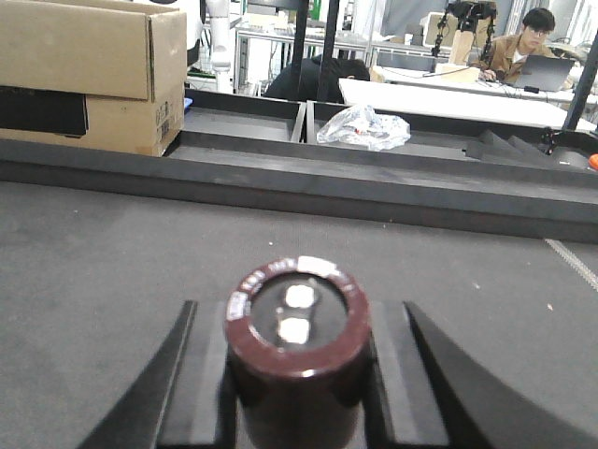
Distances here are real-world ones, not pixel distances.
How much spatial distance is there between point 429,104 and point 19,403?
184.6 centimetres

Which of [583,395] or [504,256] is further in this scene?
[504,256]

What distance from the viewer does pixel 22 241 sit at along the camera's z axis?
63.2 centimetres

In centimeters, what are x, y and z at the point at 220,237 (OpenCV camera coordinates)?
(-11.5, 3.9, 69.3)

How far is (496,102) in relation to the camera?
212.0 cm

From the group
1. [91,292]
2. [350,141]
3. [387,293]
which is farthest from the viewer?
[350,141]

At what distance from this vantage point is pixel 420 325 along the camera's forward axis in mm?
100

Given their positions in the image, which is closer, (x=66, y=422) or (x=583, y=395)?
(x=66, y=422)

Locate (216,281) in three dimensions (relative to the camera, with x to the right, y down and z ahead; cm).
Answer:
(-10.4, 9.0, 59.2)

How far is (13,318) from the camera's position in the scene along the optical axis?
1.636 ft

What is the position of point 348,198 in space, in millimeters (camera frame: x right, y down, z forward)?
(86, -21, 773)

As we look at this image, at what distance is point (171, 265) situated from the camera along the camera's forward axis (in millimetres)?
615

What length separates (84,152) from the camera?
75.5 cm

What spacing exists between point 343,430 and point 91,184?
77.7 centimetres

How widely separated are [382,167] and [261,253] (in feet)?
1.481

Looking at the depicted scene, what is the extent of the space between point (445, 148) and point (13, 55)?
49.16 inches

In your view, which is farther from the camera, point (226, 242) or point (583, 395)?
point (226, 242)

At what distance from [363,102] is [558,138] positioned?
709mm

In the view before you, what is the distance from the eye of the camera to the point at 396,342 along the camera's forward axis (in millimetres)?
96

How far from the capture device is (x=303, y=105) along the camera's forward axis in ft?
5.356

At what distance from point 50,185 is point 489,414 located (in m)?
0.850

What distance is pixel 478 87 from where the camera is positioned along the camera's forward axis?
96.85 inches

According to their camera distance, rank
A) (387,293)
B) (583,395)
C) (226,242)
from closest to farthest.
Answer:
(583,395) → (387,293) → (226,242)
